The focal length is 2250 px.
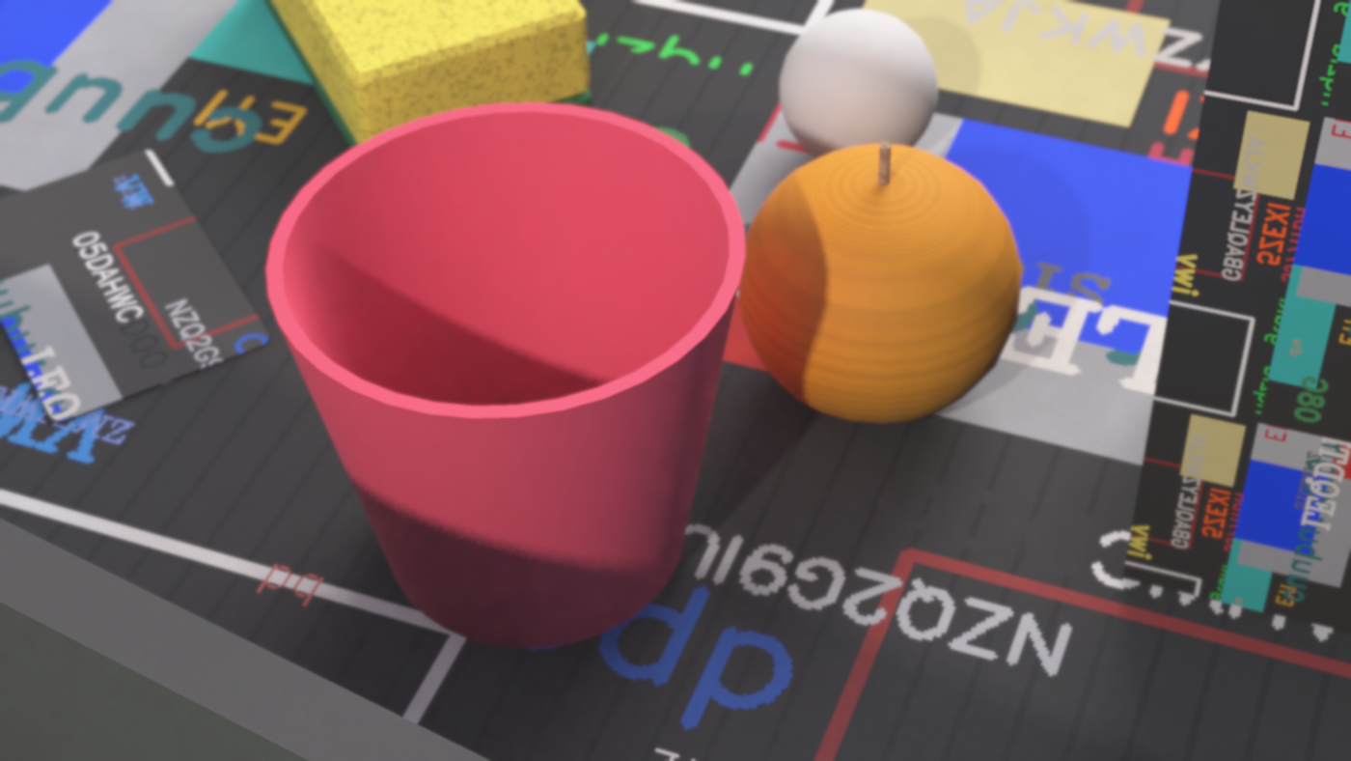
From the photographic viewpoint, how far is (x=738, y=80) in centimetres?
60.3

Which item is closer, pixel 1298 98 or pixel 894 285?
pixel 1298 98

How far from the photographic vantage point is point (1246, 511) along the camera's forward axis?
17.65 inches

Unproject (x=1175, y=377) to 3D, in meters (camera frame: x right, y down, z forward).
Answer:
(0.096, -0.001, 0.431)

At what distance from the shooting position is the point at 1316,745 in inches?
17.43

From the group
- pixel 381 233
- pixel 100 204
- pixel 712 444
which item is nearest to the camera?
pixel 381 233

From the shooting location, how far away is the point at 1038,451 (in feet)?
1.647

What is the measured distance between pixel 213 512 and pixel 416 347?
0.197ft

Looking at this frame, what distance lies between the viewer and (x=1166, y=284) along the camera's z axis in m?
0.540

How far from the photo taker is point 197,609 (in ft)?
1.561

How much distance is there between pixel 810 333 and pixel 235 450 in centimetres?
13.5

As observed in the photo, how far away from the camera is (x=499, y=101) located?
578 millimetres

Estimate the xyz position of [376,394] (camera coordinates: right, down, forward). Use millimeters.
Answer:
(-54, 3, 404)

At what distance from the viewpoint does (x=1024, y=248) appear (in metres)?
0.551

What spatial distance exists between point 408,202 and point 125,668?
0.569 ft

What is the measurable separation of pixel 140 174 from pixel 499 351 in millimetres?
139

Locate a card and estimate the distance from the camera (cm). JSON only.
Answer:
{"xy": [115, 288], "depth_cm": 54.9}

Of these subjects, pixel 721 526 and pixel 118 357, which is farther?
pixel 118 357
